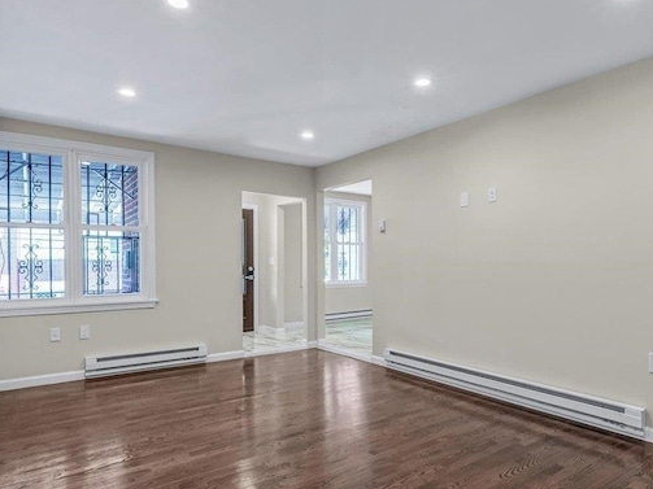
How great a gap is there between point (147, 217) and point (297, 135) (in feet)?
6.23

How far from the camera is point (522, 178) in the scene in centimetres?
375

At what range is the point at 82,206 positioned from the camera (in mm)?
4719

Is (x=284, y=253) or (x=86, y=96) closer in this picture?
(x=86, y=96)

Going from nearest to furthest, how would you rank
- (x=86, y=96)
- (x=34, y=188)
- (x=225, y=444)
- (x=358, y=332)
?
1. (x=225, y=444)
2. (x=86, y=96)
3. (x=34, y=188)
4. (x=358, y=332)

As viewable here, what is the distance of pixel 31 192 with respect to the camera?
177 inches

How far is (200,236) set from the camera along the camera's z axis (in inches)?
211

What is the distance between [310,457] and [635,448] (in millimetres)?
2053

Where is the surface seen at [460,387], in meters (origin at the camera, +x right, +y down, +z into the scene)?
(1.25, 1.34, 4.13)

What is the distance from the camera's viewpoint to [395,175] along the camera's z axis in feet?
16.6

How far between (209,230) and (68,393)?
2.26 metres

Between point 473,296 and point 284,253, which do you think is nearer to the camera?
point 473,296

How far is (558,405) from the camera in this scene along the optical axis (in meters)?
3.29

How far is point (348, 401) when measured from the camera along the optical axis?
149 inches

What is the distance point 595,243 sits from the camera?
10.5 ft

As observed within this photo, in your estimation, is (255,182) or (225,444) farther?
(255,182)

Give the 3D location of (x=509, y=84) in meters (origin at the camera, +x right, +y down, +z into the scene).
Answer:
(1.40, -1.21, 3.46)

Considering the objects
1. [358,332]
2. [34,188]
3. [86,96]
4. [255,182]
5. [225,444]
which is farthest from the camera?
[358,332]

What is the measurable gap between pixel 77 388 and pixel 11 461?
1631 mm

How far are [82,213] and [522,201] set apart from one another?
4253 millimetres

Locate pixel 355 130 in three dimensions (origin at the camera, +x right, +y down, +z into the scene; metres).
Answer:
(0.29, -1.15, 4.63)

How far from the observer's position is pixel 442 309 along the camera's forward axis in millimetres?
4417

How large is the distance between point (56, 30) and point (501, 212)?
345 cm
